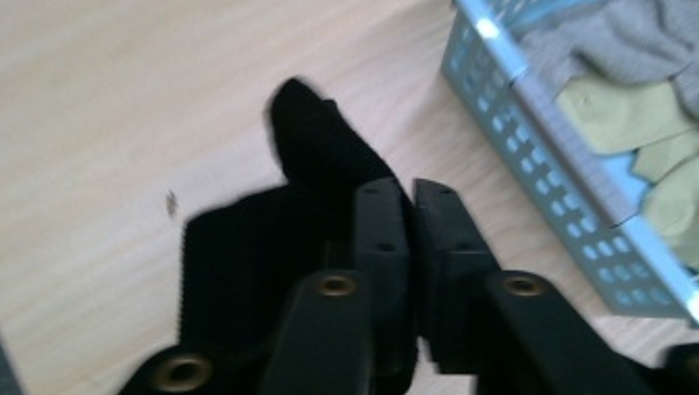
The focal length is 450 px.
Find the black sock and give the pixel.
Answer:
(327, 156)

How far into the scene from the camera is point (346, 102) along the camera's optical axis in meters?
0.292

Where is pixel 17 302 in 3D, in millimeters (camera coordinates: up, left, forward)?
(-58, 183, 255)

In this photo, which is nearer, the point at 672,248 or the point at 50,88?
the point at 672,248

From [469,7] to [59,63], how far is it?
9.96 inches

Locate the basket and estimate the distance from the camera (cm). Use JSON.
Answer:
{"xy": [556, 208], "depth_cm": 25.5}

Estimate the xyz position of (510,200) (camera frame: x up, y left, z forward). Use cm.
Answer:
(-0.2, -10.0, 27.6)

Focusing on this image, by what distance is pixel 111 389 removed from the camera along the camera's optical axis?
0.243 m

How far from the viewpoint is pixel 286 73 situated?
29.7 cm

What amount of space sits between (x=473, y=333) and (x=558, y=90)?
235 mm

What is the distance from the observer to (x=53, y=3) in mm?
308

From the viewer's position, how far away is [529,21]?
303 millimetres

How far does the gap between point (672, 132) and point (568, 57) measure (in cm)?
8.6

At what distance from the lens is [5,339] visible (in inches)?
9.84

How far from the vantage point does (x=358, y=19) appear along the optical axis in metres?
0.309

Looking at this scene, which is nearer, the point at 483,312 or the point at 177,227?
the point at 483,312

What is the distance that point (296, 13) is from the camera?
12.20 inches

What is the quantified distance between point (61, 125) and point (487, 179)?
26.4cm

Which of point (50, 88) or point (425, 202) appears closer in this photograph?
point (425, 202)
